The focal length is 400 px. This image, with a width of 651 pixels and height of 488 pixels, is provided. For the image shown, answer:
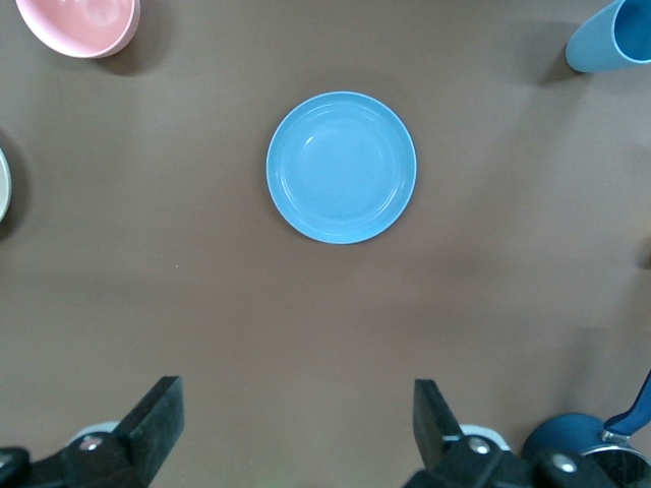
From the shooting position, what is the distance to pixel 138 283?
0.58 m

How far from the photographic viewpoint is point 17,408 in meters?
0.62

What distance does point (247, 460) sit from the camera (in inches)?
25.48

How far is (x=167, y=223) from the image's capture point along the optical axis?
0.56 m

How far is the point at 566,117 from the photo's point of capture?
52.8 centimetres

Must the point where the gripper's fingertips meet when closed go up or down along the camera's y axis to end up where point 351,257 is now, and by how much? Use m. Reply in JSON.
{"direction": "up", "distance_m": 0.042}

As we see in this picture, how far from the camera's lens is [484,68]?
20.27 inches

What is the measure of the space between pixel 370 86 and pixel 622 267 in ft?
1.48

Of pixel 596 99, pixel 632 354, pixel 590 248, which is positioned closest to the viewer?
pixel 596 99

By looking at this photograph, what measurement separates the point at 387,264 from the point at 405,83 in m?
0.25

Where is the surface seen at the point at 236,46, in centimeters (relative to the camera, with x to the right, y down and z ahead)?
(-11.9, -25.9, 50.8)

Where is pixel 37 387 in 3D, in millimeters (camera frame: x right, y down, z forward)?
(-460, 225, 617)

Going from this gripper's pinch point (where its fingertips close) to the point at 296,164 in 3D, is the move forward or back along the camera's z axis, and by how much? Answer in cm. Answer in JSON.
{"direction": "forward", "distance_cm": 37.5}

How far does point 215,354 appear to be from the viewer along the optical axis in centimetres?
60.5

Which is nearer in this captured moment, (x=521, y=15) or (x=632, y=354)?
(x=521, y=15)

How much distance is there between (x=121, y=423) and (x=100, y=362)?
587 mm

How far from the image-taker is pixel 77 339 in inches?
23.57

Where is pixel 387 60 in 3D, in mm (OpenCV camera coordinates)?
(77, -243, 513)

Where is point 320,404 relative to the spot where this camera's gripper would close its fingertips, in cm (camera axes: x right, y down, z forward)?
(-0.1, 19.2, 46.0)

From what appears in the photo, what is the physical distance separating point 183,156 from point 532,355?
23.48 inches

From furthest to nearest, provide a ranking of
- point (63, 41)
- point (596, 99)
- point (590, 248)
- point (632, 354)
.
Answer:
point (632, 354) > point (590, 248) > point (596, 99) > point (63, 41)

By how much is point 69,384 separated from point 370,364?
1.562 ft

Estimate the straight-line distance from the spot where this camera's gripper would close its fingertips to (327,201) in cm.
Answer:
40.5

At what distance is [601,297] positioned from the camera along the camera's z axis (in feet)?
1.92

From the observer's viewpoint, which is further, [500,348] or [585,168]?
[500,348]

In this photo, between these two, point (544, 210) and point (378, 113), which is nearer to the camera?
point (378, 113)

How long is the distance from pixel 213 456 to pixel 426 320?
0.42 m
